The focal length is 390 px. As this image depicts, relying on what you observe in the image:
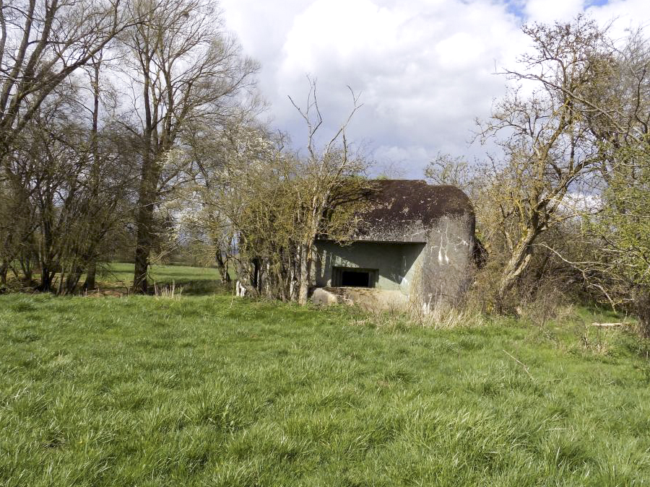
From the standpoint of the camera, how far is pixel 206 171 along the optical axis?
15.4m

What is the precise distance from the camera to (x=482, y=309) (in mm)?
10348

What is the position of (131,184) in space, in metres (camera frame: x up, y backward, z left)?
(2.02, -13.89, 6.58)

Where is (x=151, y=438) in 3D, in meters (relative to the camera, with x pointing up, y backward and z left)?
(-1.51, -3.13, 1.34)

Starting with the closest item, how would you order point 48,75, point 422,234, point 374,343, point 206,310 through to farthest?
point 374,343 < point 206,310 < point 422,234 < point 48,75

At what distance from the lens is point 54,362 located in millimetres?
4821

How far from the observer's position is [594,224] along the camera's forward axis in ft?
22.4

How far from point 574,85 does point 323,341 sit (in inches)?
389

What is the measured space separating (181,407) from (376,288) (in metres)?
8.71

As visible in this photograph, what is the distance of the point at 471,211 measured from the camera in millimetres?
11220

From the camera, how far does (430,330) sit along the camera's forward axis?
7.87 metres

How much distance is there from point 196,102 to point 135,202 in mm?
6606

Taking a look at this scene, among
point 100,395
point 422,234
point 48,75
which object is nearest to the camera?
point 100,395

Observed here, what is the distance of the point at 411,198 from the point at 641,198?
20.0ft

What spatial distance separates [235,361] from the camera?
212 inches

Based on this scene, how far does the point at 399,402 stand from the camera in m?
3.94

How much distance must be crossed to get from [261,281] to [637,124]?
10340mm

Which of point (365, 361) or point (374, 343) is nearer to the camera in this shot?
point (365, 361)

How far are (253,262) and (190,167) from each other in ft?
17.9

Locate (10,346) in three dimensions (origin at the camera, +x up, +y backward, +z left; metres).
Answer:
(-1.37, -5.45, 4.15)

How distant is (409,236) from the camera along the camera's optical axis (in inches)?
434

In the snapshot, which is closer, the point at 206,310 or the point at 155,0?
the point at 206,310

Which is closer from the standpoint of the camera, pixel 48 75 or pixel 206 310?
pixel 206 310
